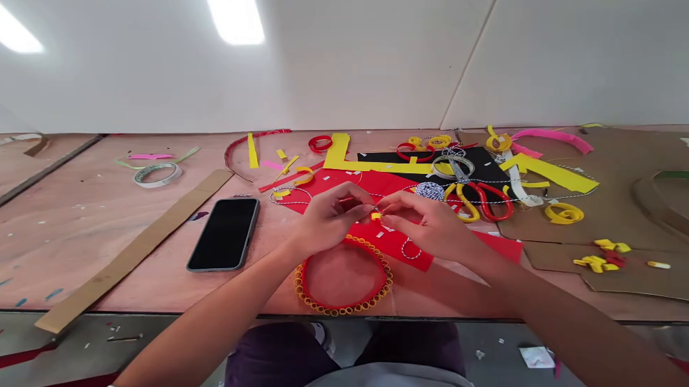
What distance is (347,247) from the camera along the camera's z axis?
360mm

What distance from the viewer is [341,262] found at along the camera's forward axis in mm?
338

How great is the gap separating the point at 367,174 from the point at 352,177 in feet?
0.113

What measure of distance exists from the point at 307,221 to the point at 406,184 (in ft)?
0.883

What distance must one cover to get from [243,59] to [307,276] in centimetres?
57.0

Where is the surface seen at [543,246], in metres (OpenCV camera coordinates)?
(0.315, 0.112, 0.362)

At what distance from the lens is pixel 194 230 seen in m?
0.386

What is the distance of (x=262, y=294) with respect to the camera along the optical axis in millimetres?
256

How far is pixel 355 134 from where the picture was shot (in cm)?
61.1

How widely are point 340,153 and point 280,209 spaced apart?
0.770 ft

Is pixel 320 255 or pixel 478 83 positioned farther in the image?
pixel 478 83

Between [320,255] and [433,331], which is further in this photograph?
[433,331]

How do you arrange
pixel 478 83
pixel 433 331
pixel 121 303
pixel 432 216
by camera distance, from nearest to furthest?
pixel 432 216
pixel 121 303
pixel 433 331
pixel 478 83

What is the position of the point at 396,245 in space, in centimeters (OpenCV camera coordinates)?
(8.3, 11.1, 35.9)

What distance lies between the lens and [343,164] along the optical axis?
51.3cm

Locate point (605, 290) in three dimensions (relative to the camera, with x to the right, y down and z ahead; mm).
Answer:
(360, 176, 318)

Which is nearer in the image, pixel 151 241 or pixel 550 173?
pixel 151 241

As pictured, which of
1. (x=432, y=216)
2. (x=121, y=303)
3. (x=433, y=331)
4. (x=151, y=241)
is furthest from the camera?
(x=433, y=331)

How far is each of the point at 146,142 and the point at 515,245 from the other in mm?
912

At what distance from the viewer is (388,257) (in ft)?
1.118

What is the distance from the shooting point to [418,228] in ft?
0.831

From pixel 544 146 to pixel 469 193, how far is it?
33.3cm

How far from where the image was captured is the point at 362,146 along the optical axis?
55.8cm
